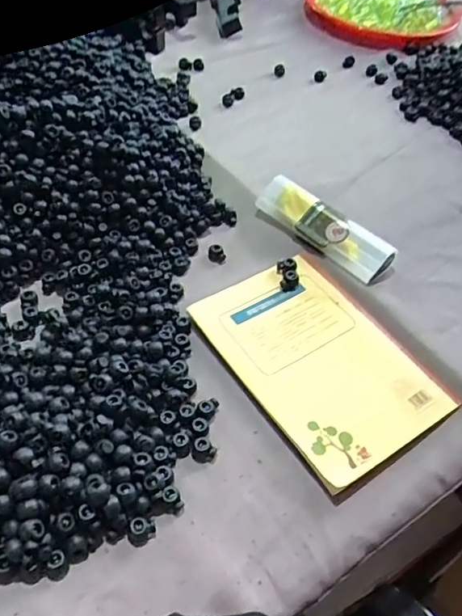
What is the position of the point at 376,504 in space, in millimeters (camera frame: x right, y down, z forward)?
(107, 145, 400)

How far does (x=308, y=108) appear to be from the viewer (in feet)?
2.502

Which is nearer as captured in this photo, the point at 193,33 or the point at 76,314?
the point at 76,314

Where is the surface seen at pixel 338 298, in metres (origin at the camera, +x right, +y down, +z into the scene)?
(0.102, -0.008, 0.521)

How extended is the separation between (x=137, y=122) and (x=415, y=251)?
332mm

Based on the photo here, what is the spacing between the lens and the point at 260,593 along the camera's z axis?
35.6cm

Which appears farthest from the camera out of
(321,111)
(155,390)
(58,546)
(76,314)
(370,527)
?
(321,111)

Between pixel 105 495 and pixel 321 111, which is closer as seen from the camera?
pixel 105 495

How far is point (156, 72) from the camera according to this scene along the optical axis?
2.608 ft

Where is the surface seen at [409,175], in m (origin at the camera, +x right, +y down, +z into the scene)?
(0.209, -0.154, 0.646)

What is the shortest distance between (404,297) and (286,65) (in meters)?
0.479

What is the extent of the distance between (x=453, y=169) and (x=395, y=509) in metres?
0.438

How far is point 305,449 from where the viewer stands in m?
0.417

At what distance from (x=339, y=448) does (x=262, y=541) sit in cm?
9.2

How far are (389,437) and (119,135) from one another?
0.401 m

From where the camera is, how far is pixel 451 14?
923 mm

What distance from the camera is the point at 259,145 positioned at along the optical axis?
2.267 feet

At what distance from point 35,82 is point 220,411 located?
487 mm

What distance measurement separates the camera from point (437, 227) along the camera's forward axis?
1.935ft

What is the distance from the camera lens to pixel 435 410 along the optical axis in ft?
1.477

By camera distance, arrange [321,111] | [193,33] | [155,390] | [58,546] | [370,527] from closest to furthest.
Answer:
[58,546]
[370,527]
[155,390]
[321,111]
[193,33]

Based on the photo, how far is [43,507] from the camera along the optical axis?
35.6 cm

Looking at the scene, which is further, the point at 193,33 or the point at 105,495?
the point at 193,33
